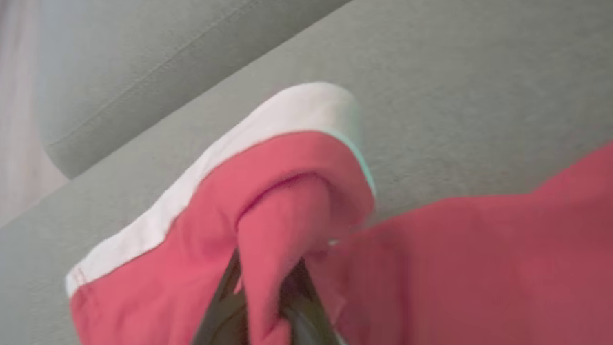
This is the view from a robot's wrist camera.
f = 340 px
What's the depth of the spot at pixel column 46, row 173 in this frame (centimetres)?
99.2 centimetres
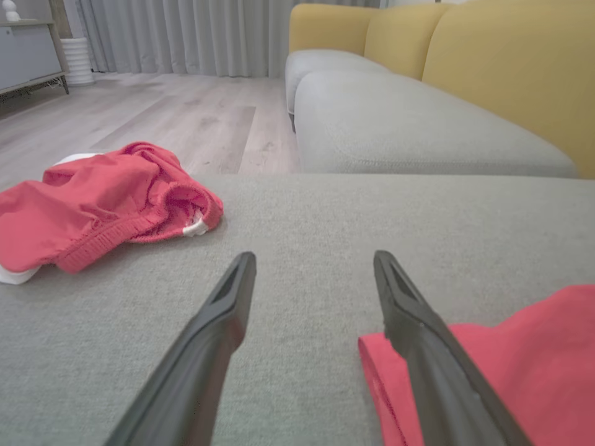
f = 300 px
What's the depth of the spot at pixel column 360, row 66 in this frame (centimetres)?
154.2 centimetres
